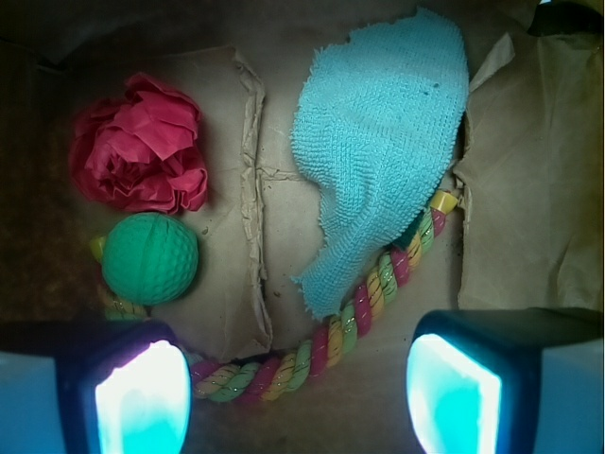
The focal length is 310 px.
> What's the depth to the teal cloth seen at (384,133)? Use a full sentence.
Measured from the camera, the teal cloth seen at (384,133) is 12.3 cm away.
> What depth would a depth sensor at the camera report for the red flower seen at (141,156)? Use a full sentence.
The distance between the lens and the red flower seen at (141,156) is 10.9 cm.
> Of the green ball seen at (150,257) and the bag seen at (529,227), which is a longer way from the camera? Use a full sentence.
As for the green ball seen at (150,257) and the bag seen at (529,227), the farther away is the bag.
> Has the spot at pixel (45,129) got more than 20 cm of space between it and the camera? Return a boolean.
False
> Is the spot at pixel (311,74) more than 30 cm from where the picture was taken? Return a boolean.
False
> Give me the depth of the spot at pixel (568,167). Use a full sentence.
The camera sees the spot at pixel (568,167) at a depth of 15.2 cm.
